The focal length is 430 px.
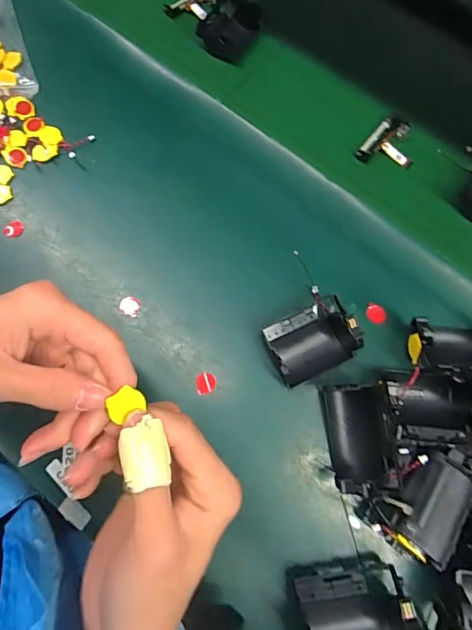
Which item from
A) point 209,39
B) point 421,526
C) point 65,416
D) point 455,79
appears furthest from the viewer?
point 455,79

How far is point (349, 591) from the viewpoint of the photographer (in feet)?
1.144

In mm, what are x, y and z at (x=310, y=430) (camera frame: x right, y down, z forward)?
(59, 86, 372)

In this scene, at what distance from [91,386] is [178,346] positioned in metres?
0.139

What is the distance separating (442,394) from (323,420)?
0.098 metres

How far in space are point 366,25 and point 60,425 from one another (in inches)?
22.46

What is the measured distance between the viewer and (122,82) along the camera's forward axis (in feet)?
1.321

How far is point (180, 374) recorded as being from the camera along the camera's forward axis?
376 millimetres

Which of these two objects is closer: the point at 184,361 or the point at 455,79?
the point at 184,361

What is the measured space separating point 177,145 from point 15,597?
353mm

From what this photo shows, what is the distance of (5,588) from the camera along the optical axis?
0.900 ft

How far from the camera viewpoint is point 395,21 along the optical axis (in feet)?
1.636

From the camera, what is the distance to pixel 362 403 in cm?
37.0

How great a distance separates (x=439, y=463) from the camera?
0.341 m

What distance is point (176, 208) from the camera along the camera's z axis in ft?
1.342

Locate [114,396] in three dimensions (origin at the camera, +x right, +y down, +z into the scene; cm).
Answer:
(-6.7, 4.1, 24.8)

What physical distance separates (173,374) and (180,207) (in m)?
0.157

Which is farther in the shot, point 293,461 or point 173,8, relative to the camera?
point 173,8

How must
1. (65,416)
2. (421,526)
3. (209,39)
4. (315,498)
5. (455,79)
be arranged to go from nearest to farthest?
(65,416), (421,526), (315,498), (209,39), (455,79)

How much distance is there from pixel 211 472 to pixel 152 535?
44 millimetres

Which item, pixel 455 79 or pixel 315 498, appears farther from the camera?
pixel 455 79

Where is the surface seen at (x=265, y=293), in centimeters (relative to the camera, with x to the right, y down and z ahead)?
(2.6, -2.4, 39.1)

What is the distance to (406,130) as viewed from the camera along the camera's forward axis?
0.432 meters
